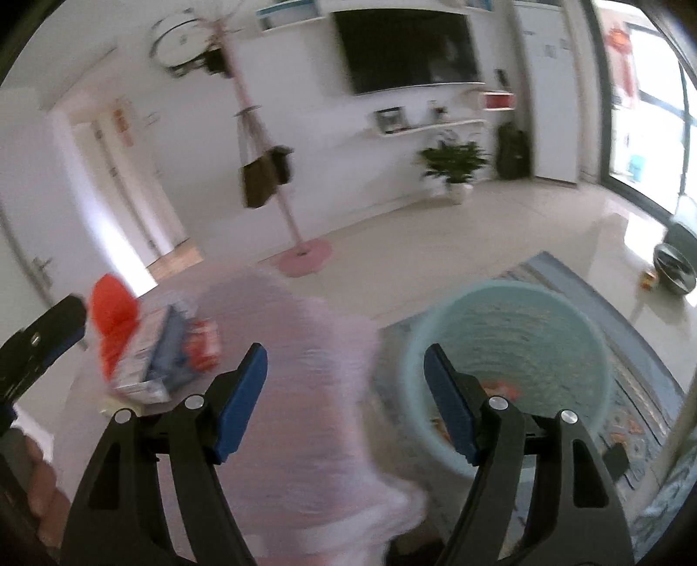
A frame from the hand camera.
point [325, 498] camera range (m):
0.14
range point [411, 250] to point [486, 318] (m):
1.21
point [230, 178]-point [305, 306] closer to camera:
point [305, 306]
